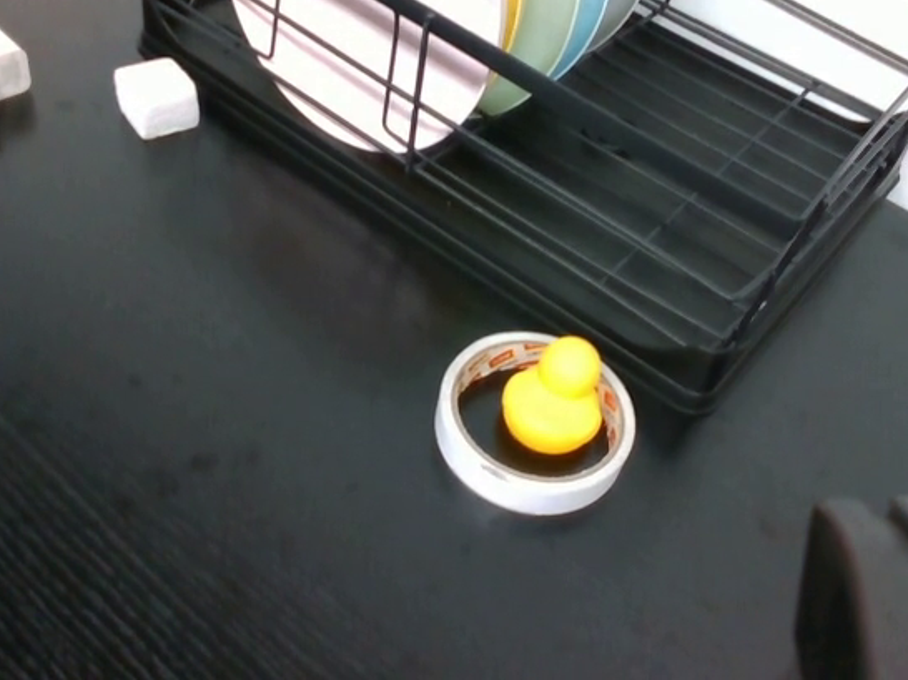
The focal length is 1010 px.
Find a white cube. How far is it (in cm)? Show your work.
Pixel: (155, 90)
Edge pixels: (121, 107), (195, 88)
Apparent size = sqrt((195 - 121)^2 + (107 - 88)^2) = 76 px
Real size ≈ 4.2 cm
Distance from the camera = focal length * real size / apparent size = 1010 * 4.2 / 76 = 55.8 cm
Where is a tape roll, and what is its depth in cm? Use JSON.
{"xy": [539, 496], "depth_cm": 43.7}
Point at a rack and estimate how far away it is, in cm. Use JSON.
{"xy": [661, 202], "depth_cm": 60.2}
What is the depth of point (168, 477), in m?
0.42
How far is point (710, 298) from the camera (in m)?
0.55
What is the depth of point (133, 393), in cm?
45.1
